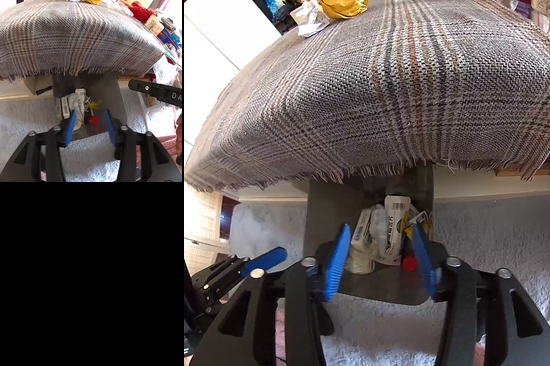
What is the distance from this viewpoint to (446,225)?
1.272 feet

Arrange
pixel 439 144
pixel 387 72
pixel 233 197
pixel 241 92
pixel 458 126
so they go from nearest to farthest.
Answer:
pixel 387 72 → pixel 458 126 → pixel 439 144 → pixel 241 92 → pixel 233 197

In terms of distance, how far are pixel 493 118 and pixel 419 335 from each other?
48.6 cm

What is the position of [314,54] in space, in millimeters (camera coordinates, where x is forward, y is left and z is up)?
(150, 59, 139)

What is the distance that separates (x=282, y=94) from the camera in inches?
5.28

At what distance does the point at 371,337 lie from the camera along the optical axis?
0.351 meters

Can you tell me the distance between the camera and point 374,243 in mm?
383

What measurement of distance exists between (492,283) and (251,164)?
305mm

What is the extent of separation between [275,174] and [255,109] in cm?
13.7

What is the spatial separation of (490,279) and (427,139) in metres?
0.129

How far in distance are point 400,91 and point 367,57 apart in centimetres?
3.8

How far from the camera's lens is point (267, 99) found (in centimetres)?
14.8

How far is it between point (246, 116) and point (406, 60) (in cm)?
17.9

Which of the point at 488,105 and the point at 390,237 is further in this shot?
the point at 390,237

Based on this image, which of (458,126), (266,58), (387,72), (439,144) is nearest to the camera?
(387,72)

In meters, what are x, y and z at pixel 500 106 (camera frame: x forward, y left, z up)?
(0.092, -0.094, 0.056)

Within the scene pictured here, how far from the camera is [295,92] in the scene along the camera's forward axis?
124 mm

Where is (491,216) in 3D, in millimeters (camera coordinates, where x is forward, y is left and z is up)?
(348, -300, -81)

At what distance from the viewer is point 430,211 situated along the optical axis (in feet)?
0.669

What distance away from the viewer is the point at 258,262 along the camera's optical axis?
0.152 metres

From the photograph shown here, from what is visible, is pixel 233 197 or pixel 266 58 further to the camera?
pixel 233 197

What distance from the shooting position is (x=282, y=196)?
585 mm
